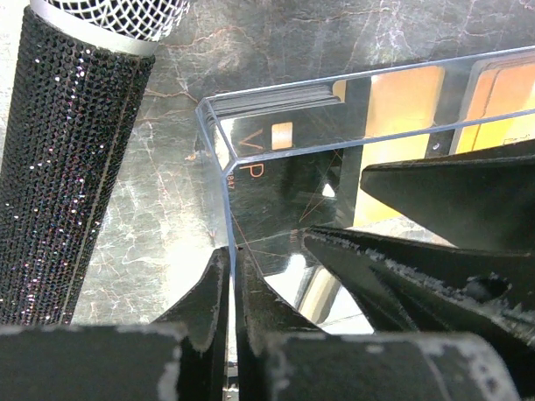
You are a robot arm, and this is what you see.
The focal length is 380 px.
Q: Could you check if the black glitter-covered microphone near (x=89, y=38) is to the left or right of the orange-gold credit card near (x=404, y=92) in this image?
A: Left
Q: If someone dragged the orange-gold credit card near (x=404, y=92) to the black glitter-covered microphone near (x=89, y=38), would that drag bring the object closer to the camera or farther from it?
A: Closer
